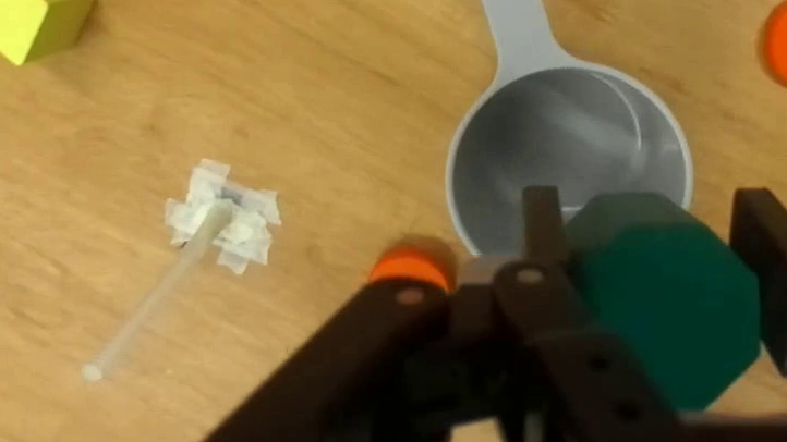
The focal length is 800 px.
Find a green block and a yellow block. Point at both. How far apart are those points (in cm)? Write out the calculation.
Green block: pixel (673, 321), depth ≈ 14.6 cm
Yellow block: pixel (26, 9), depth ≈ 29.2 cm
Difference across the image ≈ 22.0 cm
Depth difference = 29.2 − 14.6 = 14.6 cm
Straight-line distance = √(difference across the image² + depth difference²) = √(22.0² + 14.6²) = 26.4 cm
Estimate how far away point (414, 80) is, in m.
0.329
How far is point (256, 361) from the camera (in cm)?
37.1
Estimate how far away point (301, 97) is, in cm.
33.3
